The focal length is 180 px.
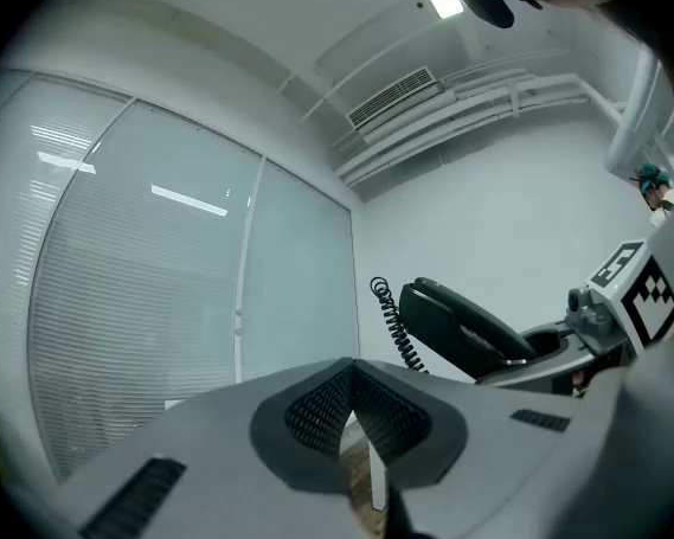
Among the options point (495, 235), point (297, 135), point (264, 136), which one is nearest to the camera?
point (495, 235)

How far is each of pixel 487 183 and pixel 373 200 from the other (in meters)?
1.20

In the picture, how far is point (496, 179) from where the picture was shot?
1.18 m

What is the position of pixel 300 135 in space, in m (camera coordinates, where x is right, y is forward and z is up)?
(-0.400, 1.609, 1.386)

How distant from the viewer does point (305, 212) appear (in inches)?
56.41

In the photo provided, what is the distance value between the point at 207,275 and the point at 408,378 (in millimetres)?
1013

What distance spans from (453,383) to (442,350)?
0.277ft

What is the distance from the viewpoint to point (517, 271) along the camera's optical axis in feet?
3.12

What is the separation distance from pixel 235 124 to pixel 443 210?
187.4 cm

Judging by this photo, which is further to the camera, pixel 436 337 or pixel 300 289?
pixel 300 289

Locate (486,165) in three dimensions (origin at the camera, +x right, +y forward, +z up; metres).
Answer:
(1.426, 1.263, 1.040)

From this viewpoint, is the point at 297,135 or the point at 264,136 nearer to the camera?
the point at 264,136

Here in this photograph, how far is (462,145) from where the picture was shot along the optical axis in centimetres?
147.2

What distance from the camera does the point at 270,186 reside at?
4.052 ft

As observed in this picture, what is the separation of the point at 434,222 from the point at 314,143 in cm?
152.4

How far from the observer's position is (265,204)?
3.851 feet

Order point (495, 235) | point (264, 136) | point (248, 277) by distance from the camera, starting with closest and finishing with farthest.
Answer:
point (248, 277) < point (495, 235) < point (264, 136)

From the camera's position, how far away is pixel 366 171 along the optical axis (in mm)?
1837

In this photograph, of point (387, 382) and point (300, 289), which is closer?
point (387, 382)

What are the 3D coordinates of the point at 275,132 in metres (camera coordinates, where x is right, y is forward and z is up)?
(-0.570, 1.358, 1.232)

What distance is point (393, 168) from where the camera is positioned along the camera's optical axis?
196.2cm

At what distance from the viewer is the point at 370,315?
154.5 centimetres

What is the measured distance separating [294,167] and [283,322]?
128.0 cm
